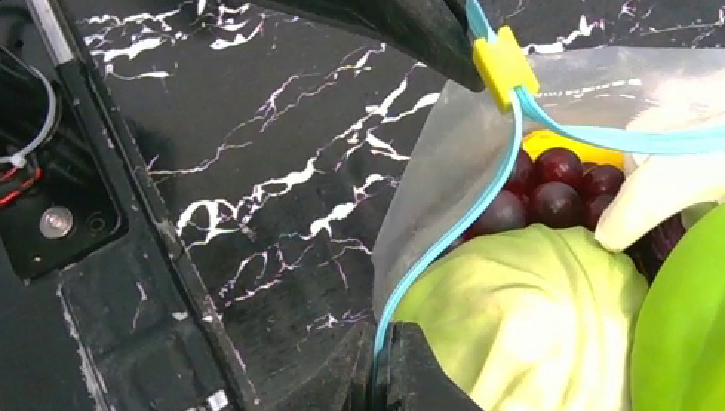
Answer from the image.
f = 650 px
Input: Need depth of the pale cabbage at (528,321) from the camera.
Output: Depth: 0.177 metres.
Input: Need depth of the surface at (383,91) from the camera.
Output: Depth: 0.398 metres.
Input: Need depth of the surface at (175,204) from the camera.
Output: Depth: 0.394 metres.
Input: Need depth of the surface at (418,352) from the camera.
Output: Depth: 0.116 metres.
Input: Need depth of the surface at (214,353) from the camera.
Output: Depth: 0.363 metres.
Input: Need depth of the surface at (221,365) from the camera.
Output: Depth: 0.360 metres.
